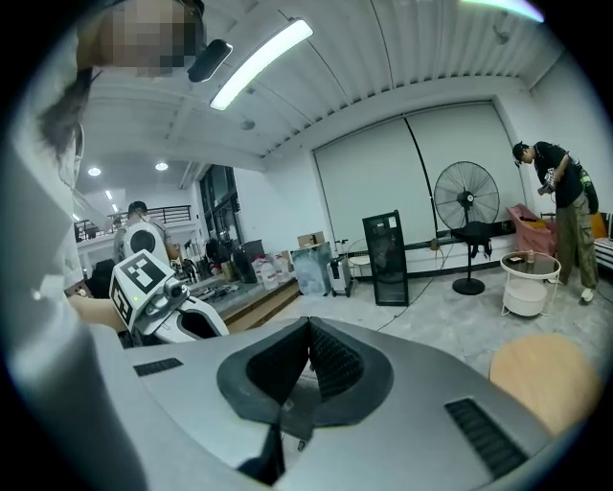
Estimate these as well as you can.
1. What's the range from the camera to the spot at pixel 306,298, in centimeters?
232.2 centimeters.
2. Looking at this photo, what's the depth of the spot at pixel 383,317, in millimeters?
Roughly 1370 millimeters.
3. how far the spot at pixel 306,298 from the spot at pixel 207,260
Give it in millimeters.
5327 millimeters or so.
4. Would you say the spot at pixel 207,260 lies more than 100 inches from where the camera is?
yes
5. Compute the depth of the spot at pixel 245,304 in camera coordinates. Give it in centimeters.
That's 205.3 centimeters.
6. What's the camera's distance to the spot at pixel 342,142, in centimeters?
Depth: 231.0 centimeters.
